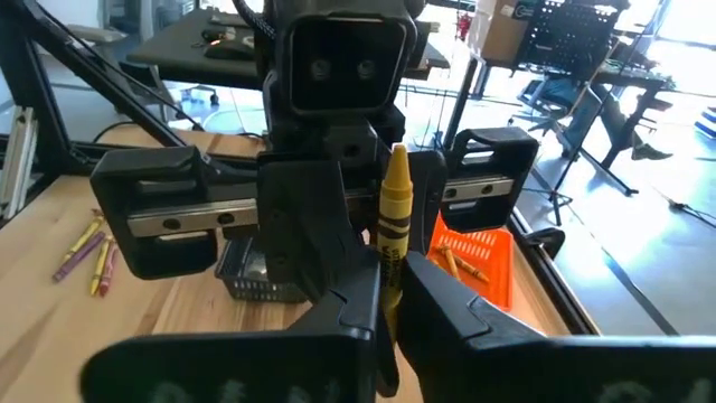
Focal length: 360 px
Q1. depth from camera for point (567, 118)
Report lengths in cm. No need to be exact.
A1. The depth is 298 cm.

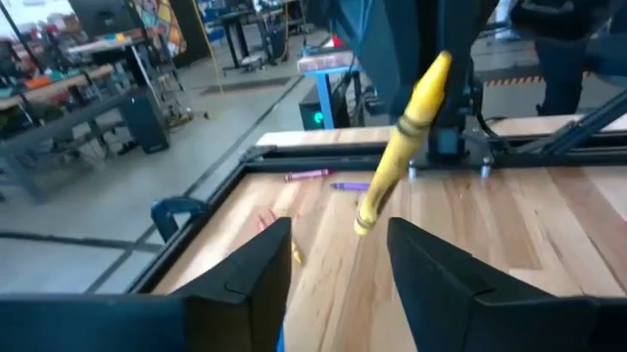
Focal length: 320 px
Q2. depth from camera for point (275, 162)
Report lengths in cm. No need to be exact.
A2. The depth is 60 cm.

